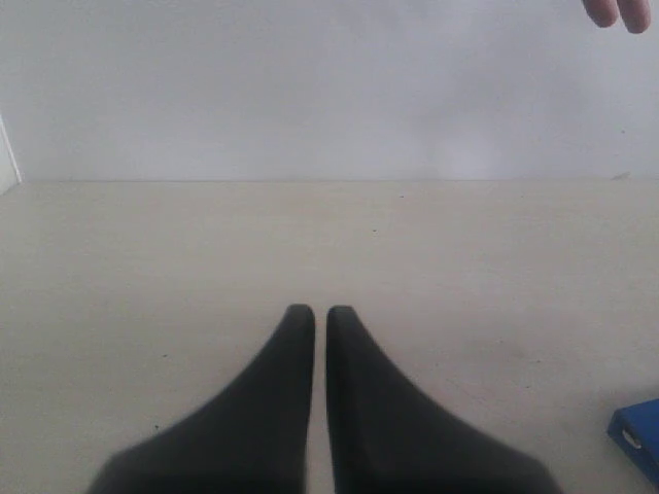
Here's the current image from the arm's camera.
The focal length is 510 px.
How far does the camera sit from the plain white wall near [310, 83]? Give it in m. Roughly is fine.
0.59 m

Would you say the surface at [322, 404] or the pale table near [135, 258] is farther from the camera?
The pale table near [135, 258]

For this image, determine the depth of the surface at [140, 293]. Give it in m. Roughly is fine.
0.46 m

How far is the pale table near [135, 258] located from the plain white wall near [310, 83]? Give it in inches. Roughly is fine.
11 in

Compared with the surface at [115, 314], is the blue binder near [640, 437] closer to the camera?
Yes

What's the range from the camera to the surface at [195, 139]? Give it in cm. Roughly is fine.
62 cm

